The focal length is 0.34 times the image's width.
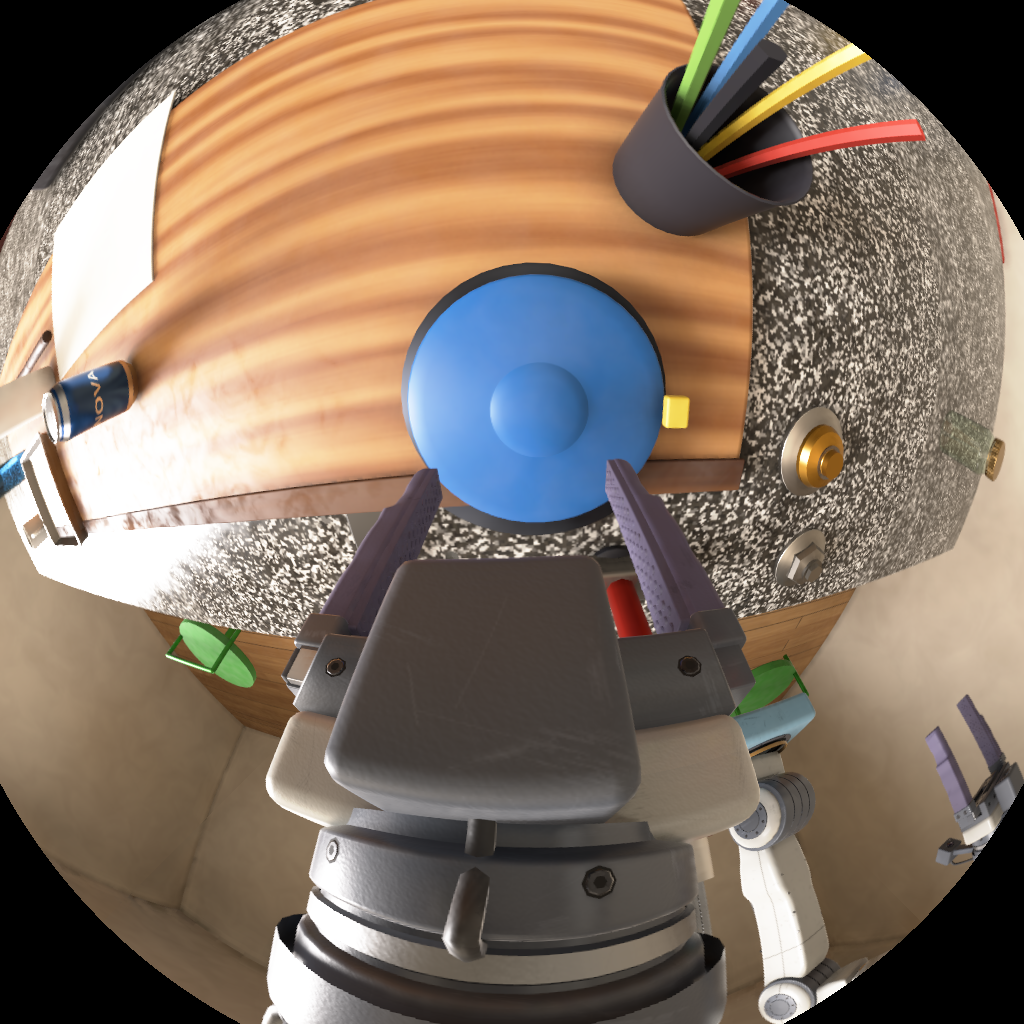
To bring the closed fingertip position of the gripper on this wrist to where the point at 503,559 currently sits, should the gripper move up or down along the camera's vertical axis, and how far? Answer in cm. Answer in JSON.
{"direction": "down", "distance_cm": 2.3}

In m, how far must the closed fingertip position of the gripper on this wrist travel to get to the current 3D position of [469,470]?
0.070

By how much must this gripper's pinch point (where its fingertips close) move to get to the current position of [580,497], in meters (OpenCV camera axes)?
(0.043, 0.006, 0.071)

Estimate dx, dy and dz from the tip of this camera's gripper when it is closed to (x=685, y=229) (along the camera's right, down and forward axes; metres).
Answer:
(0.110, -0.170, -0.011)

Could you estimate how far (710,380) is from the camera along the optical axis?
22.5 centimetres

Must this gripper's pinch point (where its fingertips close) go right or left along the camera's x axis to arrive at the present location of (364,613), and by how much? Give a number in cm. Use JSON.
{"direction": "left", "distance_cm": 4.5}

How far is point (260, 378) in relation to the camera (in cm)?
22.3

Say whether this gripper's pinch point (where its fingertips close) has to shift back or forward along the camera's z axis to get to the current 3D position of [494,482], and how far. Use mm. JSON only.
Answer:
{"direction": "forward", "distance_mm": 64}

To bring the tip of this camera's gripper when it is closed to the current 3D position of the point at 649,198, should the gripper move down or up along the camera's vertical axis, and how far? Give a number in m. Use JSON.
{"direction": "up", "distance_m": 0.174}

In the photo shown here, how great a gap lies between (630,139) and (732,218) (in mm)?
76

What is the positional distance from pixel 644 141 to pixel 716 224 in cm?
7.0

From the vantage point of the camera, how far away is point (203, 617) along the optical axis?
16.11 inches

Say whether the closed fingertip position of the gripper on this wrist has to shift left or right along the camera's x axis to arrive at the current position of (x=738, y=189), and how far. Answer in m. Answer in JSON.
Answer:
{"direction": "right", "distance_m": 0.098}

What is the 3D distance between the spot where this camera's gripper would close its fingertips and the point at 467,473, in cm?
7.2

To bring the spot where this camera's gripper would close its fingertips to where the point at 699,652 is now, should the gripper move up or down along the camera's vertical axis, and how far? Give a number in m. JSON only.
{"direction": "down", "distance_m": 0.043}

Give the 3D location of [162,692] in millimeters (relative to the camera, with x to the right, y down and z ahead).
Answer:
(-3666, 1893, 1967)

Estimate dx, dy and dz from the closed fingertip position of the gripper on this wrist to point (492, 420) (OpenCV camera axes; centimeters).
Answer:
(-1.7, -3.9, 3.9)

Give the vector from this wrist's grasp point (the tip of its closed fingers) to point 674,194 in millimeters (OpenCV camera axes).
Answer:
(84, -158, -48)

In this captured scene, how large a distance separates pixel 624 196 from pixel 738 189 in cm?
10.2

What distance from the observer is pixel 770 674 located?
1009mm
